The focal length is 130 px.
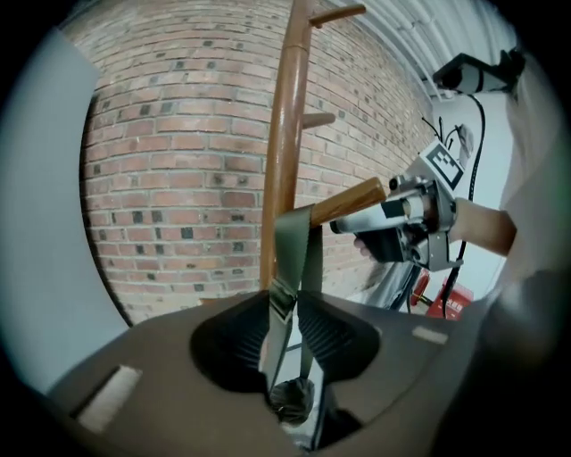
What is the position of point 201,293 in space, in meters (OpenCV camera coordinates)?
(-0.346, 0.273, 0.476)

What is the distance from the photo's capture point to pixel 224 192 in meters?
0.405

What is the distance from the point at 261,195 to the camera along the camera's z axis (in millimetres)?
454

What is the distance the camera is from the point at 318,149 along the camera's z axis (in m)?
0.473

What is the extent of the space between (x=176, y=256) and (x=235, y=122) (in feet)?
1.630

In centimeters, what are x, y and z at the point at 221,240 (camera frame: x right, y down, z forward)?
(-22.1, 4.5, 44.9)

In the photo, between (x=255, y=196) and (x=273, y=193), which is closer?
(x=273, y=193)

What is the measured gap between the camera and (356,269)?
828 millimetres

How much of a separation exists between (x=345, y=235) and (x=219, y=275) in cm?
62.9

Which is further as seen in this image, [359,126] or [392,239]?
[359,126]

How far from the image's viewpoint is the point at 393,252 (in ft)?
0.523

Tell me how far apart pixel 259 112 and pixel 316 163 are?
0.906 ft

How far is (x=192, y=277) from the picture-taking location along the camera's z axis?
0.443m

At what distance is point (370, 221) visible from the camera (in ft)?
0.431

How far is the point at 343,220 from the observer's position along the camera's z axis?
14.7cm

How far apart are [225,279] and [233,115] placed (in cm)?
59.4

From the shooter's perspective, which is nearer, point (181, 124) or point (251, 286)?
point (181, 124)

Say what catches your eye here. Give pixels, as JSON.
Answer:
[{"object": "backpack", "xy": [291, 399]}, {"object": "olive strap", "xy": [302, 246]}]
